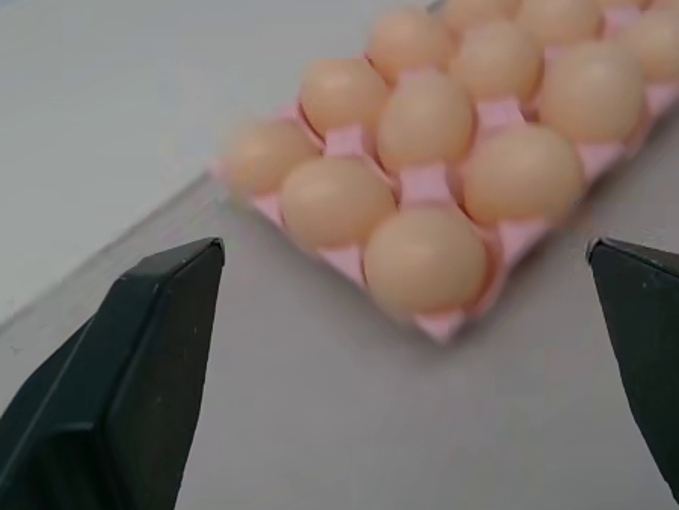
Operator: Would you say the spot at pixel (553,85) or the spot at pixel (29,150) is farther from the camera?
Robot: the spot at pixel (29,150)
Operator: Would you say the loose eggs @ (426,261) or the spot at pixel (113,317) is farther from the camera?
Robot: the loose eggs @ (426,261)
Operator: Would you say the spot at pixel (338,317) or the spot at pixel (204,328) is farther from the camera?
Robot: the spot at pixel (338,317)
